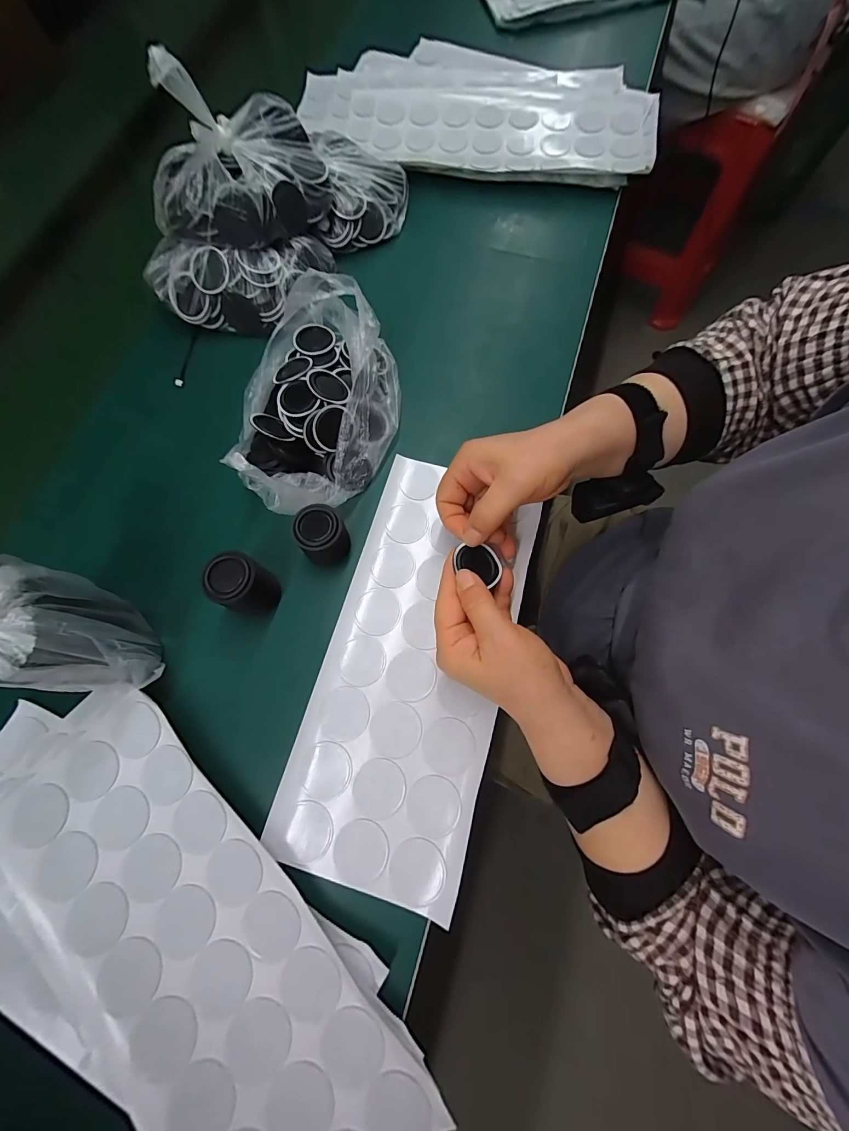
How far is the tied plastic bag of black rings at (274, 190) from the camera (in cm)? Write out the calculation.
Endpoints: (148, 47), (399, 232)
Real size ≈ 29.5 cm
Size in pixels = √((399 − 148)² + (232 − 47)²) = 312 px
Focal length ≈ 390 px
Distance = focal length × real size ÷ size in pixels = 390 × 29.5 ÷ 312 = 36.9 cm
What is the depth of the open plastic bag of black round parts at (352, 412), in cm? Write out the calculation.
Endpoints: (363, 293), (266, 508)
Real size ≈ 20.5 cm
Size in pixels = √((363 − 266)² + (508 − 293)²) = 236 px
Distance = focal length × real size ÷ size in pixels = 390 × 20.5 ÷ 236 = 33.9 cm
